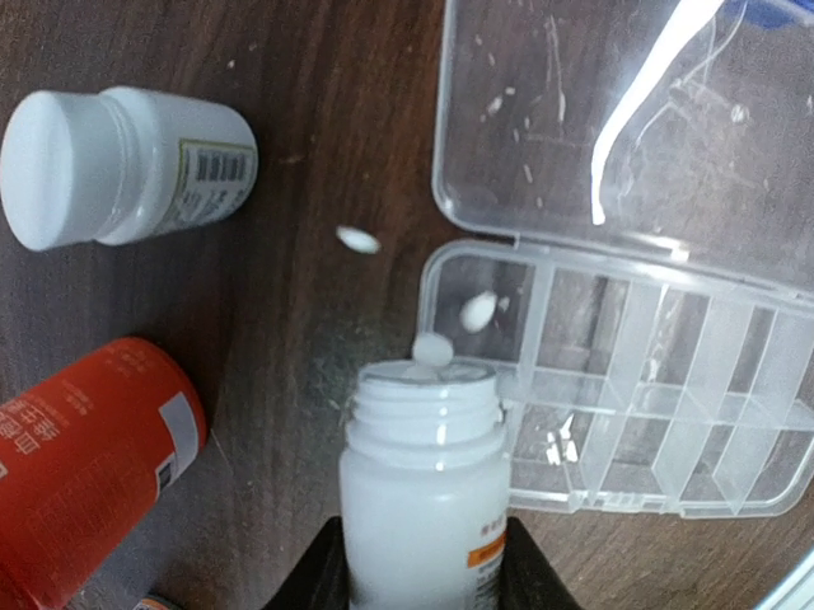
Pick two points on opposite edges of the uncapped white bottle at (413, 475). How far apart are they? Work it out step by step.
True span ≈ 2.9 cm
Edges: (338, 475), (509, 475)
Span in pixels = 509 − 338 = 171 px
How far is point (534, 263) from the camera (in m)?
0.099
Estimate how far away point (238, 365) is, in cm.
12.6
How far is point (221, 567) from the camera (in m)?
0.167
